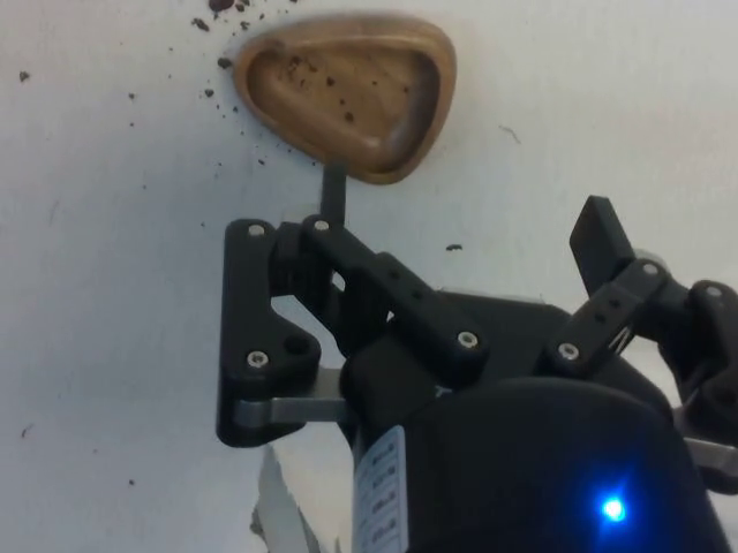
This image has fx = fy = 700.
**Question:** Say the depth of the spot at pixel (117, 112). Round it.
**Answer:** 13 in

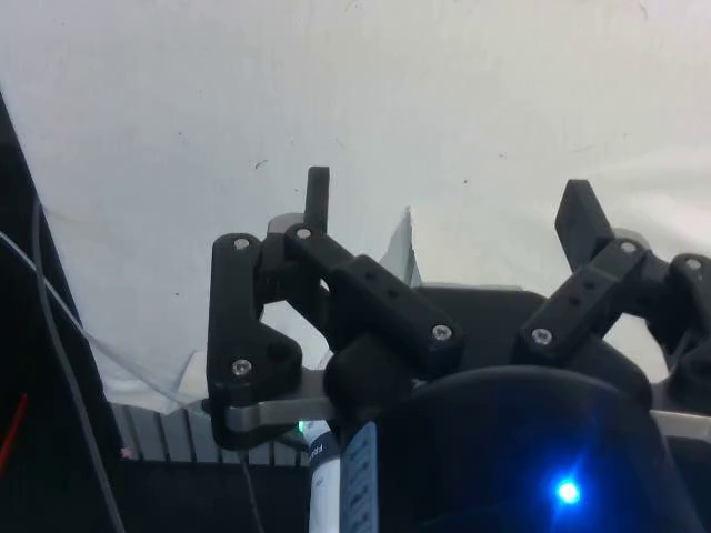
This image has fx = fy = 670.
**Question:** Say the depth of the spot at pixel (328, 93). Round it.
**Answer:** 24 in

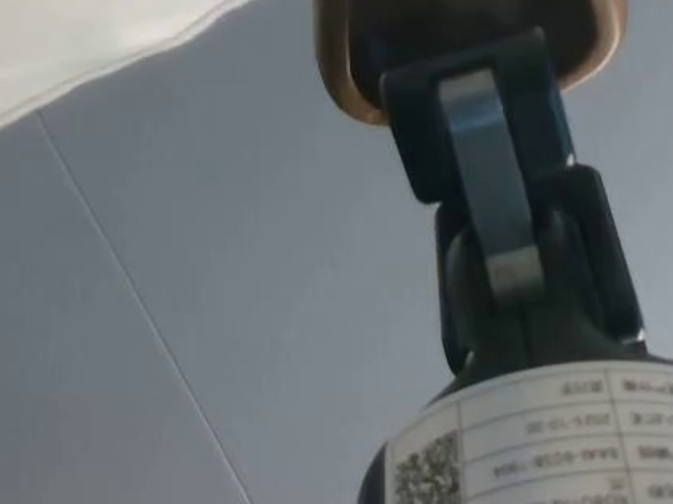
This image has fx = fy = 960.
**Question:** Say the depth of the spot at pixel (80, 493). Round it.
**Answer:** 49 in

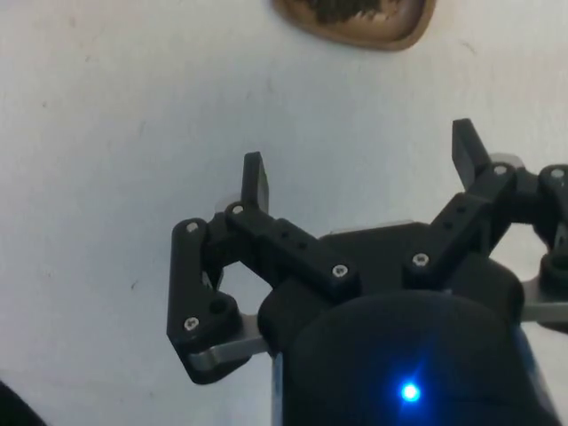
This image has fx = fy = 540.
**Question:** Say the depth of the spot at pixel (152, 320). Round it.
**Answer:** 22 in

